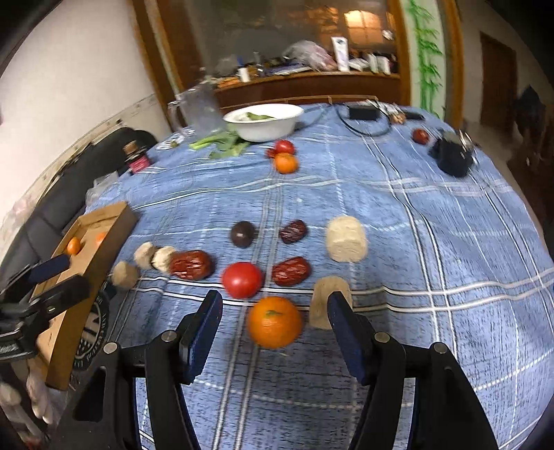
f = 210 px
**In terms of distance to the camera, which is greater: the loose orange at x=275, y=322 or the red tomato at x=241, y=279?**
the red tomato

